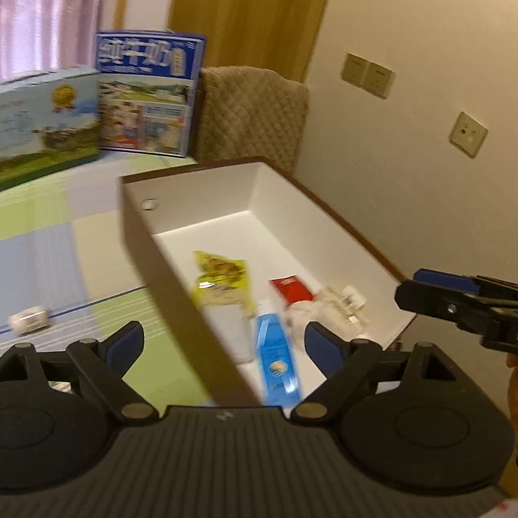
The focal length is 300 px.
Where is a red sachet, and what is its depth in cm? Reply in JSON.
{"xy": [291, 288], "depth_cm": 40.5}
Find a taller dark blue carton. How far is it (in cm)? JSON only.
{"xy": [150, 92], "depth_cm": 53.3}
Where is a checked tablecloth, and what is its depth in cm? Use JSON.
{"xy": [34, 247], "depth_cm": 39.2}
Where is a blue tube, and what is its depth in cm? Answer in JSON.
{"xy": [277, 351], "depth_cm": 34.0}
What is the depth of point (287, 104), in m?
0.824
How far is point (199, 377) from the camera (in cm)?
30.0
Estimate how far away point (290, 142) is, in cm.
92.9
